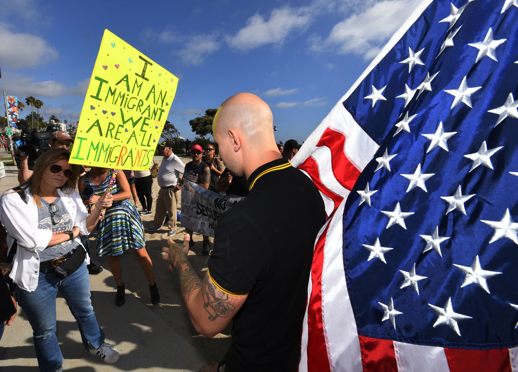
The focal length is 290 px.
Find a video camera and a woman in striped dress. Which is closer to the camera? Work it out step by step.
Video camera: at (30, 141), depth ≈ 318.0 cm
Woman in striped dress: at (119, 228), depth ≈ 285.1 cm
Depths: 285.1 < 318.0
Closer to the camera: woman in striped dress
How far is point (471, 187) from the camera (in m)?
1.241
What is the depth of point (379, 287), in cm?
133.7
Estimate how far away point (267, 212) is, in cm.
130.1
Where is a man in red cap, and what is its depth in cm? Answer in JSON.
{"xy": [200, 179], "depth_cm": 410.7}
